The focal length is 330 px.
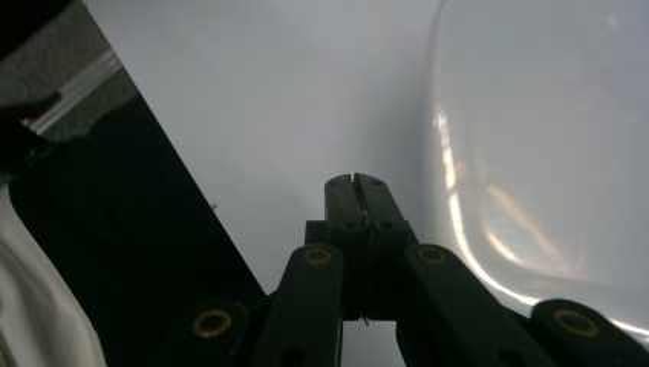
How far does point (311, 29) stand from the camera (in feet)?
0.669

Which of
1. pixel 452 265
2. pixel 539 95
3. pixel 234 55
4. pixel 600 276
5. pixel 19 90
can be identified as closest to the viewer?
pixel 452 265

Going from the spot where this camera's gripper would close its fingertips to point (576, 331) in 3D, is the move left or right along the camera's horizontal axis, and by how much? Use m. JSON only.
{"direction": "right", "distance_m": 0.031}

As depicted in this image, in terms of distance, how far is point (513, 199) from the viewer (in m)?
0.159

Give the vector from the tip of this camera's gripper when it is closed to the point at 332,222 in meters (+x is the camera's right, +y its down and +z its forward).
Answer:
(-0.007, 0.003, -0.030)

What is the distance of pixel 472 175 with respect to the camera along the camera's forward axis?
165 mm

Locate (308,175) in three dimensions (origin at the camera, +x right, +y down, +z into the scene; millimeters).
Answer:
(-8, -4, 183)

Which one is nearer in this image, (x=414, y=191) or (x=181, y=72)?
(x=414, y=191)

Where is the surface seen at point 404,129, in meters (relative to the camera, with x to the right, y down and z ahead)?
(0.043, -0.029, 0.178)

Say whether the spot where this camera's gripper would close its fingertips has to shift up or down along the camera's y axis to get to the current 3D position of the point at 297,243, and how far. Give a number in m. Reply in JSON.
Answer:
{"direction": "down", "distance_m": 0.025}

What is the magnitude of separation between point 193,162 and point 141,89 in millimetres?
69

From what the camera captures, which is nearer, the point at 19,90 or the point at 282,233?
the point at 282,233

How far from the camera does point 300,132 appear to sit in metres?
0.189

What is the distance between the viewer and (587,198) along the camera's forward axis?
15.3cm

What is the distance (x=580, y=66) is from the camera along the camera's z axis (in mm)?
167

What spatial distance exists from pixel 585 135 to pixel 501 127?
38 millimetres

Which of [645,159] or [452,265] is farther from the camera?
[645,159]

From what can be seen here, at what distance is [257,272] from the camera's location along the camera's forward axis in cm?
17.6

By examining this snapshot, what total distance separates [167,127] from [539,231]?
0.213 meters

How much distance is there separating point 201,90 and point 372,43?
10.9cm

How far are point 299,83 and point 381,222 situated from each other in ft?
0.449

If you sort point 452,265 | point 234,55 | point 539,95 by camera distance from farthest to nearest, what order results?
point 234,55, point 539,95, point 452,265

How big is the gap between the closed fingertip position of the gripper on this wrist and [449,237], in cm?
7.3

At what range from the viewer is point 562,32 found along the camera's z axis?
0.173 m

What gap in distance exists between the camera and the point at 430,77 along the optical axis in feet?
0.596

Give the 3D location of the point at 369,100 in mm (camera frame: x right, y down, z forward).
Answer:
(25, -46, 186)

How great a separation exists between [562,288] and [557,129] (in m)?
0.075
